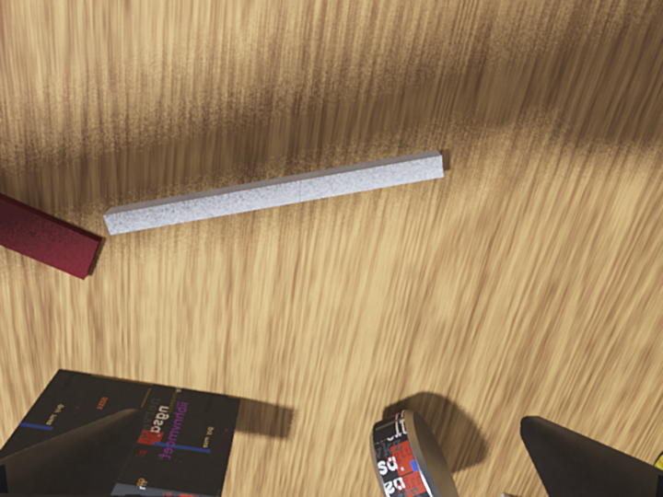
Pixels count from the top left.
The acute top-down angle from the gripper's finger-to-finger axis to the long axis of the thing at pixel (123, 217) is 11°.
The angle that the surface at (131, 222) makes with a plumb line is 90°.
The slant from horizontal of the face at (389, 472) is 55°.
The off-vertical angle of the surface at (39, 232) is 90°.
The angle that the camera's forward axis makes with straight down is 25°.
